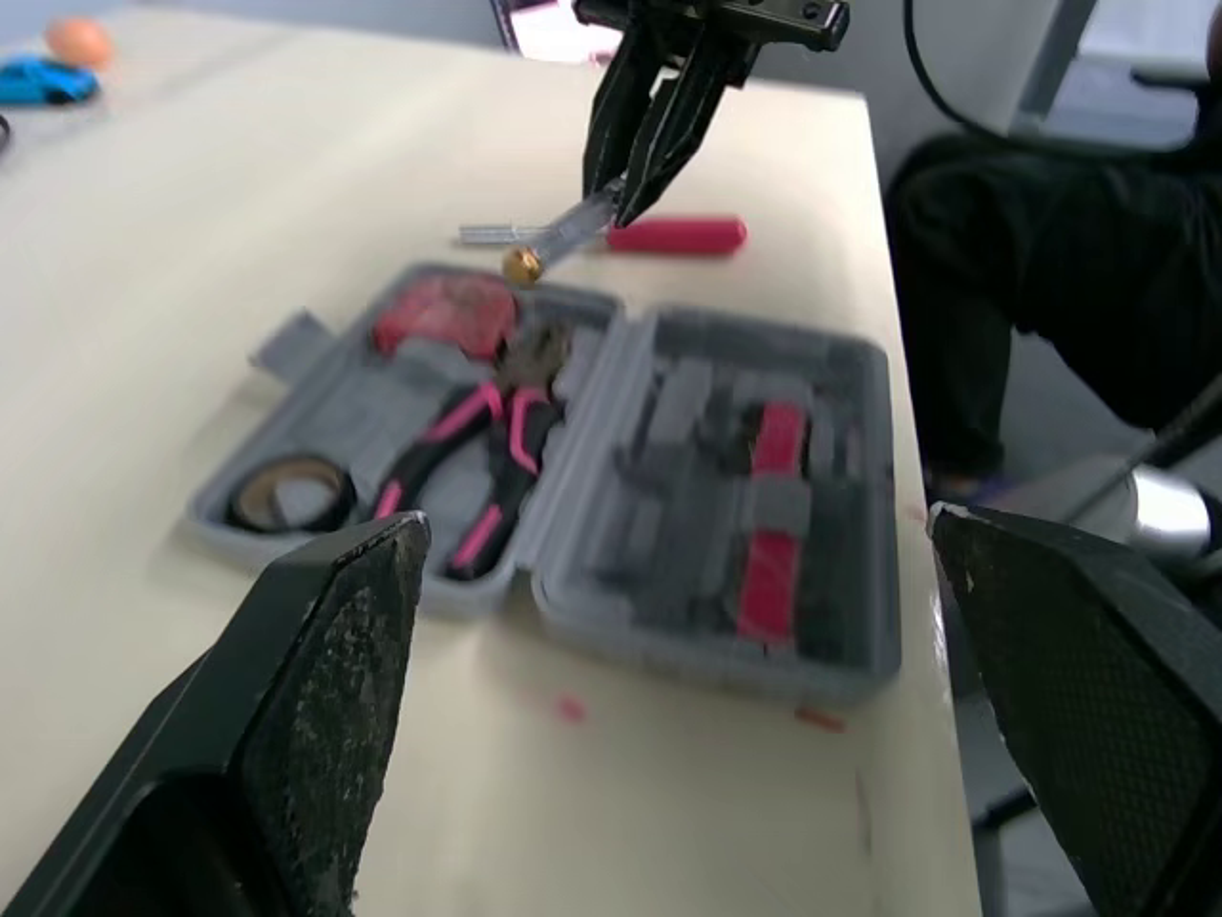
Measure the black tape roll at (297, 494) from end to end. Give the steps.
Physical size ≈ 4.5 cm
Opposite edges: (231, 494), (356, 494)
Size in pixels = 356 − 231 = 125 px
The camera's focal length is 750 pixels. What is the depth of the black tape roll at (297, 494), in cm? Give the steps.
Distance from the camera = focal length × physical size / size in pixels = 750 × 4.5 / 125 = 27.0 cm
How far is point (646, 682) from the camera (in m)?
0.241
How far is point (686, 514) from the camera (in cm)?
28.5
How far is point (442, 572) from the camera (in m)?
0.250
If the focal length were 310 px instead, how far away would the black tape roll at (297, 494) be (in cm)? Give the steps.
Distance from the camera = focal length × physical size / size in pixels = 310 × 4.5 / 125 = 11.2 cm
